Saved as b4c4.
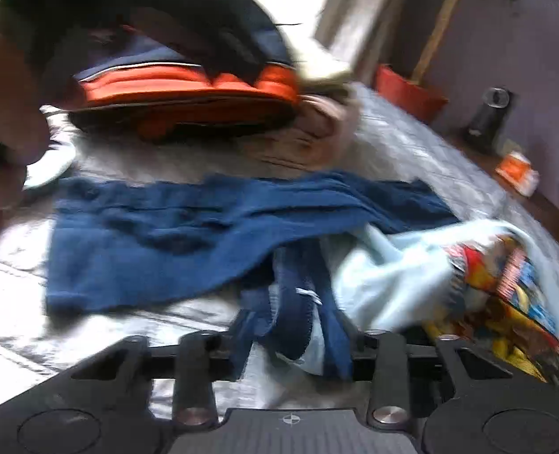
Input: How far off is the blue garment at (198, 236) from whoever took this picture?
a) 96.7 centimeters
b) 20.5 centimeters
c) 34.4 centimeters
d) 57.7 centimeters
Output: b
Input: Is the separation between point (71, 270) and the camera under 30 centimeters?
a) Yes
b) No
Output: a
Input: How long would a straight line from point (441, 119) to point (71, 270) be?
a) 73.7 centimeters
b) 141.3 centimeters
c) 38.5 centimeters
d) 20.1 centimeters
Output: b
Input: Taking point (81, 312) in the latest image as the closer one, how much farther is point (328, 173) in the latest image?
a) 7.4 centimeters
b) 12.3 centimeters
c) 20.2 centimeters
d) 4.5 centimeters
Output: b
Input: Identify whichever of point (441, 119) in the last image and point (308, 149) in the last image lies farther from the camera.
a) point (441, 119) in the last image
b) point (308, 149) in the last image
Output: a
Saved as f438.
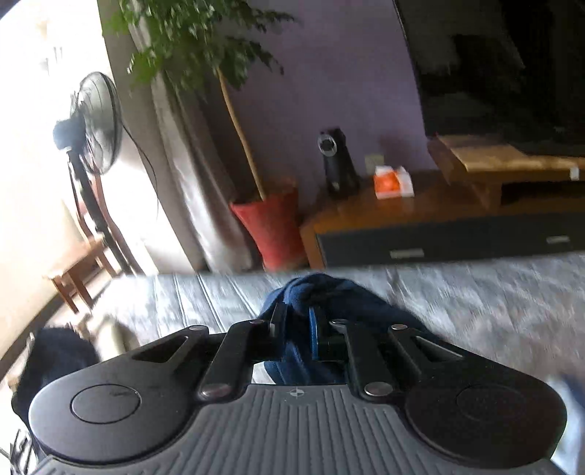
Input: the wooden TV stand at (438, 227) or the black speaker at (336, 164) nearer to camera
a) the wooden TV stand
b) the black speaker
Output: a
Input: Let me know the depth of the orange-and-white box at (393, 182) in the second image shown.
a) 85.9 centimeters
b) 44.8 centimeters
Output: a
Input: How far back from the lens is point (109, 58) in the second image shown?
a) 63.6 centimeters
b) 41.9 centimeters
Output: a
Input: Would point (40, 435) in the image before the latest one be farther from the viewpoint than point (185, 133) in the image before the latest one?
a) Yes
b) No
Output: b
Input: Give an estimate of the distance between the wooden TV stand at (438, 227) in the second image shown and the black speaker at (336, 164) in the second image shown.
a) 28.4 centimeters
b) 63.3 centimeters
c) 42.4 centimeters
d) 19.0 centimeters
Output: c
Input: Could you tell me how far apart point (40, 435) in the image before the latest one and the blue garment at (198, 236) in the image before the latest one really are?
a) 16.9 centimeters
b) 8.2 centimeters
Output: a
